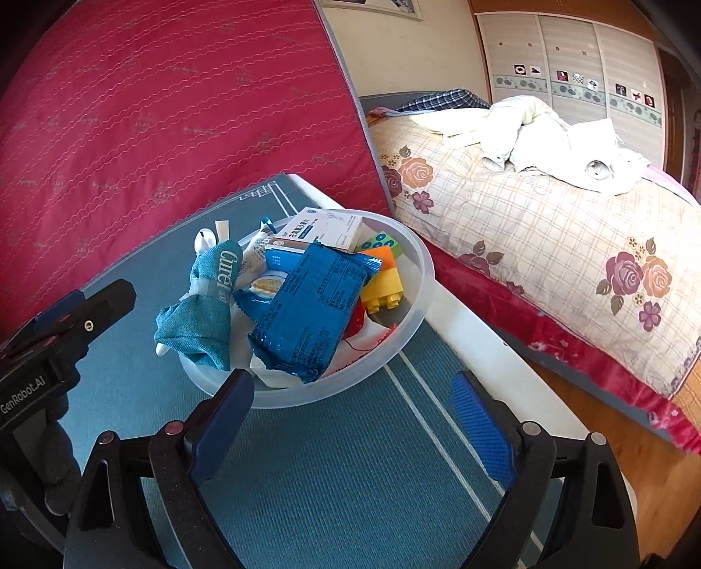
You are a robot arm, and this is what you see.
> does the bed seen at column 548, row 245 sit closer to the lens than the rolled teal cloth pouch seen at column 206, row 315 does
No
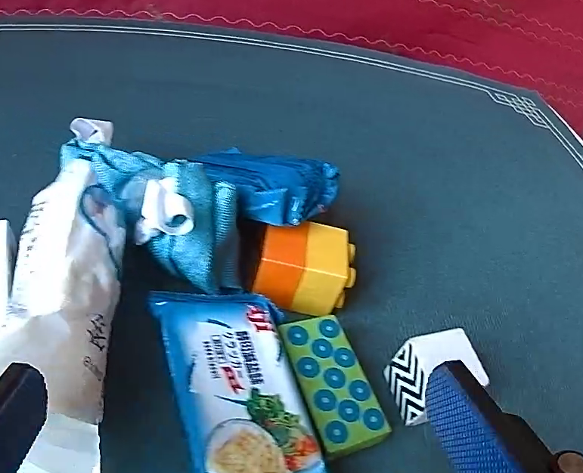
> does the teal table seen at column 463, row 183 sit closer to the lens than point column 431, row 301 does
No
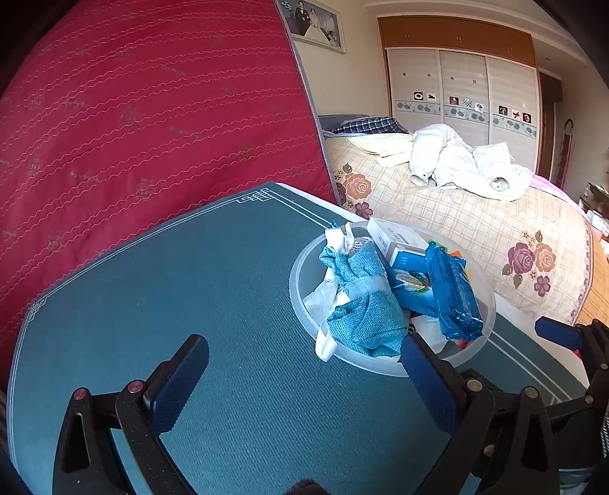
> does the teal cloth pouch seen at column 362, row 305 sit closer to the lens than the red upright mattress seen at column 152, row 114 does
Yes
